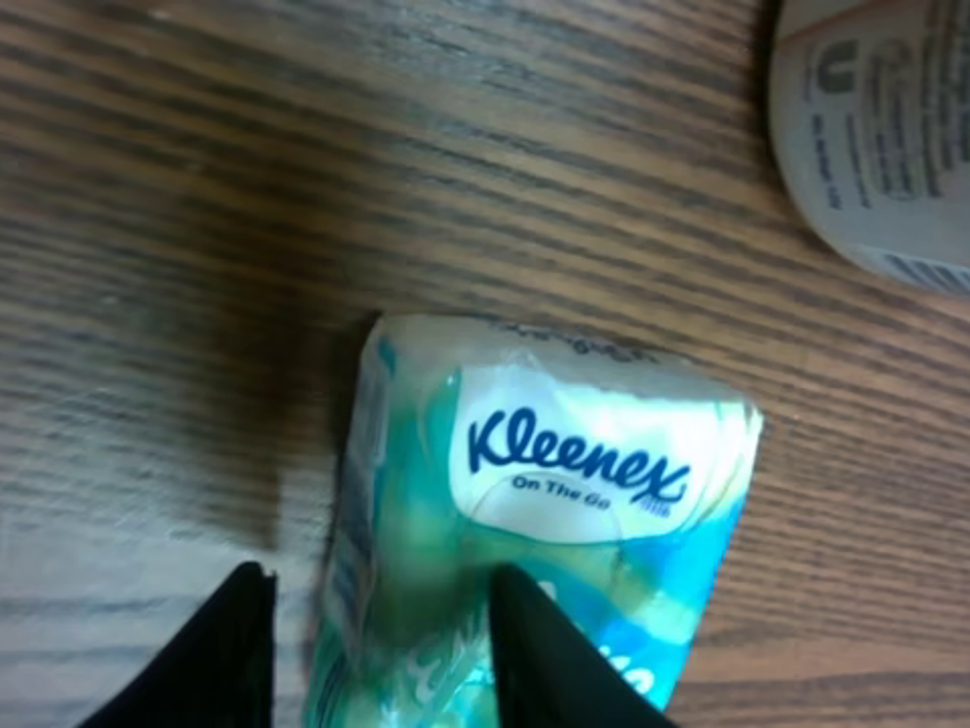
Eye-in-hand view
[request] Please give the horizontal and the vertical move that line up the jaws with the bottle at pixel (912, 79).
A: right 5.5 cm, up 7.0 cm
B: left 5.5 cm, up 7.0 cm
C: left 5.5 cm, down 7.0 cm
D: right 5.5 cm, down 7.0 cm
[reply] A
